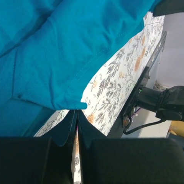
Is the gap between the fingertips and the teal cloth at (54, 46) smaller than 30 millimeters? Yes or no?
No
